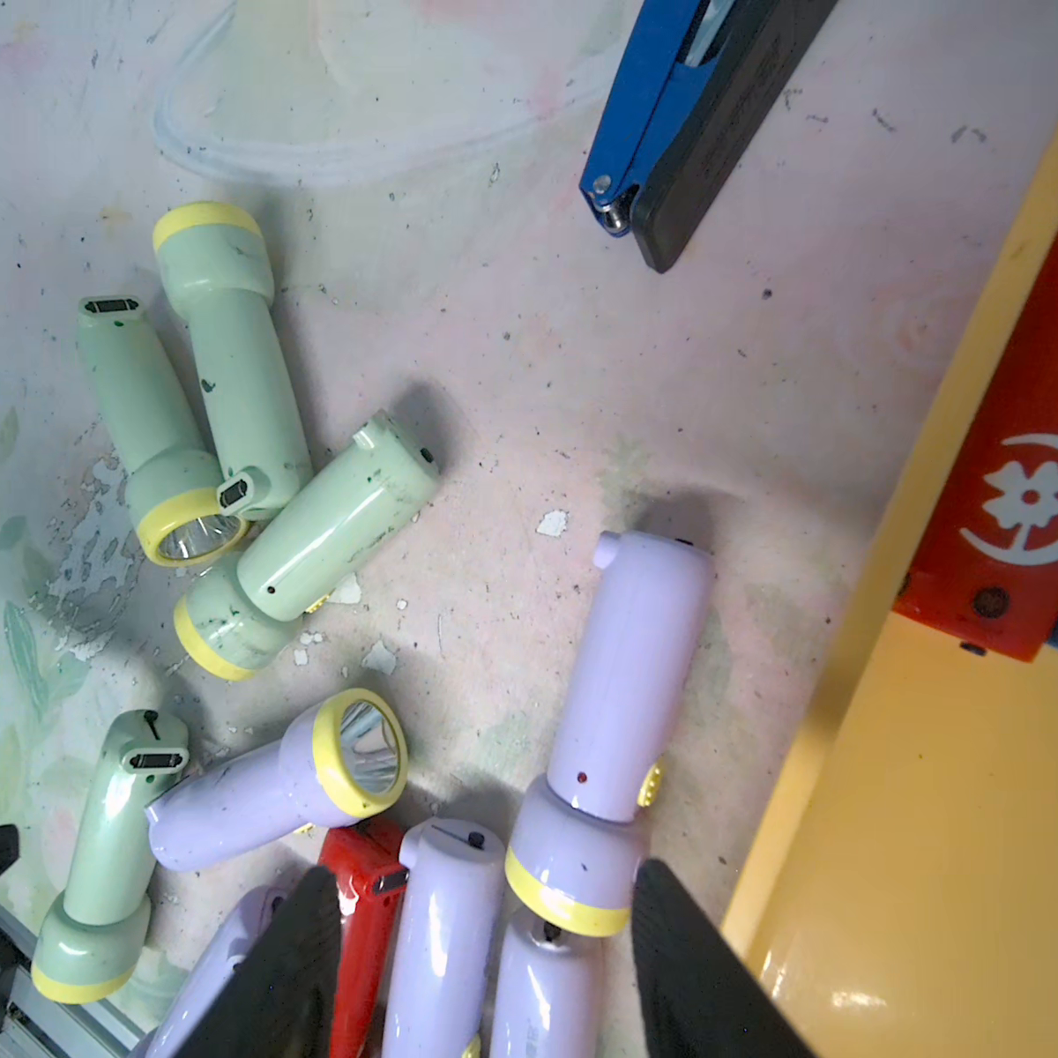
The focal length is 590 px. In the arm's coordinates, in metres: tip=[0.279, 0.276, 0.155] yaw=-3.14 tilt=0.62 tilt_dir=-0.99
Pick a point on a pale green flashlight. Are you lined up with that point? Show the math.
Pale green flashlight: at (242, 607)
Going straight down, the gripper lands at: (591, 729)
Error right in the picture ≈ -0.138 m
Error up in the picture ≈ 0.033 m
Picture right, in the arm's axes = (cos(yaw), sin(yaw)) = (cos(-3.14), sin(-3.14)) = (-1.000, -0.002)
Picture up, in the arm's axes = (-sin(yaw), cos(yaw)) = (0.002, -1.000)
Move = error right * picture right + error up * picture up = -0.138 * (-1.000, -0.002) + 0.033 * (0.002, -1.000) = (0.138, -0.033) m
Goal = tip + move = (0.279, 0.276) + (0.138, -0.033) = (0.417, 0.243) m
Distance to move = sqrt(0.138^2 + (-0.033)^2) = 0.142 m
Lined up (within 0.02 m)? 0.142 >= 0.02, so no
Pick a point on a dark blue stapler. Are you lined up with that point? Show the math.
Dark blue stapler: at (712, 56)
Going straight down, the gripper lands at: (591, 729)
Error right in the picture ≈ 0.038 m
Error up in the picture ≈ 0.197 m
Picture right, in the arm's axes = (cos(yaw), sin(yaw)) = (cos(-3.14), sin(-3.14)) = (-1.000, -0.002)
Picture up, in the arm's axes = (-sin(yaw), cos(yaw)) = (0.002, -1.000)
Move = error right * picture right + error up * picture up = 0.038 * (-1.000, -0.002) + 0.197 * (0.002, -1.000) = (-0.038, -0.197) m
Goal = tip + move = (0.279, 0.276) + (-0.038, -0.197) = (0.241, 0.079) m
Distance to move = sqrt((-0.038)^2 + (-0.197)^2) = 0.201 m
Lined up (within 0.02 m)? 0.201 >= 0.02, so no
